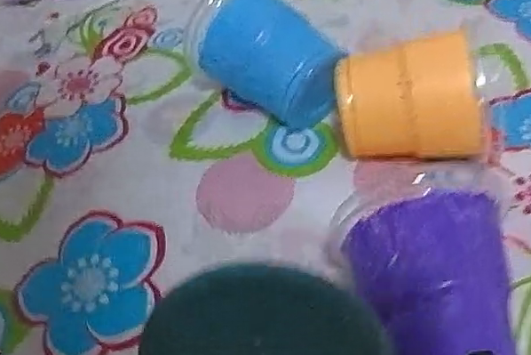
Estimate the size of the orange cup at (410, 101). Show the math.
True size ≈ 6.2 cm
Endpoints: (401, 42), (419, 160)
Apparent size = √((419 − 401)² + (160 − 42)²) = 119 px
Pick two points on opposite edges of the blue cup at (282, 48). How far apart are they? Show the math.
True size ≈ 6.2 cm
Endpoints: (240, 102), (306, 19)
Apparent size = √((306 − 240)² + (102 − 19)²) = 106 px
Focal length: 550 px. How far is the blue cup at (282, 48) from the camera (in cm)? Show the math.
Depth = focal length × true size ÷ apparent size = 550 × 6.2 ÷ 106 = 32.2 cm
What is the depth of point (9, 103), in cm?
40.0
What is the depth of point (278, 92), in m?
0.296
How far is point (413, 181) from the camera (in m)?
0.283
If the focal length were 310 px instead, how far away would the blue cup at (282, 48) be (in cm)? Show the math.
Depth = focal length × true size ÷ apparent size = 310 × 6.2 ÷ 106 = 18.1 cm
